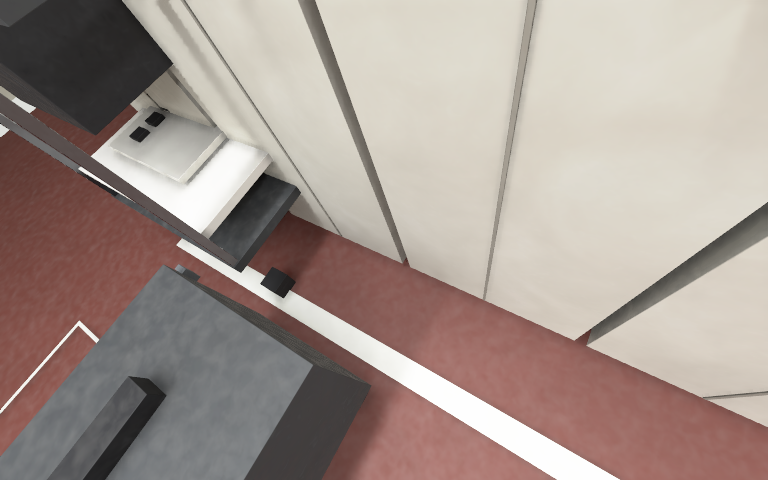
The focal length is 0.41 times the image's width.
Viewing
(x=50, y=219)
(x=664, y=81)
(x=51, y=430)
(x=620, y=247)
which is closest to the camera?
(x=664, y=81)

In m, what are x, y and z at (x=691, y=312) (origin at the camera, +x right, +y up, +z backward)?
(0.681, -0.160, -0.735)

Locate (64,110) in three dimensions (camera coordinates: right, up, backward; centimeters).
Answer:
(-81.2, 32.9, -84.3)

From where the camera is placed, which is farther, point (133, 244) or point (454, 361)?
point (133, 244)

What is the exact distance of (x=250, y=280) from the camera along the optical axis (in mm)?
1717

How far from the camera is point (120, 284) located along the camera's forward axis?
74.84 inches

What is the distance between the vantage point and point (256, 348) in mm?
814

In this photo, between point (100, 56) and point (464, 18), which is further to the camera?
point (100, 56)

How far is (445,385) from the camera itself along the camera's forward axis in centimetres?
129.8

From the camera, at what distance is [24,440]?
0.830 metres

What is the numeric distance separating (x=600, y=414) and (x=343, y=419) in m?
0.893

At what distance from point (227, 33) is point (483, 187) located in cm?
67.2

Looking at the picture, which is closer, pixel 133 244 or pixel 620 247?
pixel 620 247

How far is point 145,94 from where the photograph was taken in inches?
54.68

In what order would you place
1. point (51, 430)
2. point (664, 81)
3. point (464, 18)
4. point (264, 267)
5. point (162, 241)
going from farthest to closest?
1. point (162, 241)
2. point (264, 267)
3. point (51, 430)
4. point (464, 18)
5. point (664, 81)

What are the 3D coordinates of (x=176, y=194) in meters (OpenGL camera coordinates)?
(-0.768, 0.168, -1.229)

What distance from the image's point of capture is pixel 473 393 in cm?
127.2

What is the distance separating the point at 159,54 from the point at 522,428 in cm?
168.7

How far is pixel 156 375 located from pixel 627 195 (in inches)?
43.43

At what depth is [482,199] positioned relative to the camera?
78.1cm

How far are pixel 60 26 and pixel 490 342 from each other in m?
1.609

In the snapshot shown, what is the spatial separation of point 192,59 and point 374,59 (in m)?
0.648

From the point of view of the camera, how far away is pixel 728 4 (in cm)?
31.3
